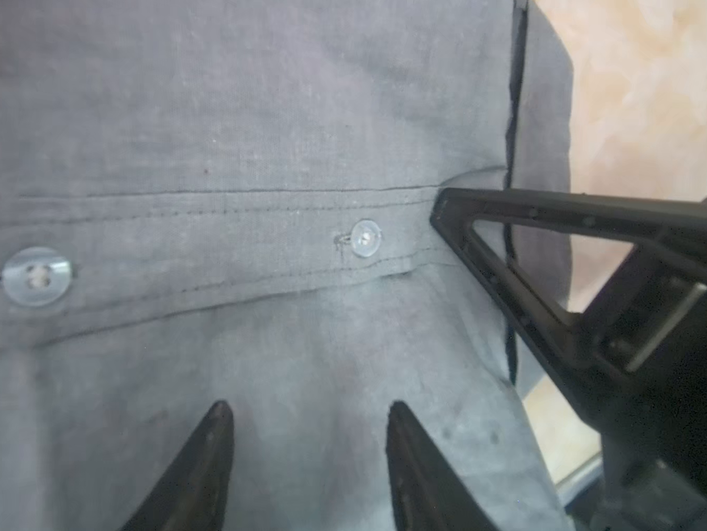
Does a leftward nudge carry the gray shirt at column 154, row 91 away from the centre or toward the centre of the image?
Away from the centre

On a centred gripper, which side is a bumper pad against the white button at column 35, row 270 least needed, right or left?
Right

